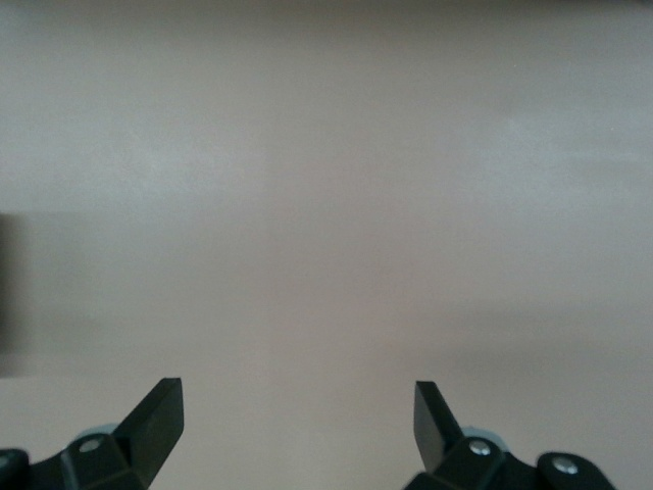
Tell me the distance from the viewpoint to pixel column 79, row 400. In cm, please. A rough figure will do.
59cm

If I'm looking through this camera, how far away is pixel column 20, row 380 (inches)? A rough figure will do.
23in

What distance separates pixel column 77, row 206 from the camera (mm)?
584mm

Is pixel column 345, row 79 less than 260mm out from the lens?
no

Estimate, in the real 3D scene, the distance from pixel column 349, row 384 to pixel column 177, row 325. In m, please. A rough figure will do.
0.27m

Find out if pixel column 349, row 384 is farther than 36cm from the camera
yes

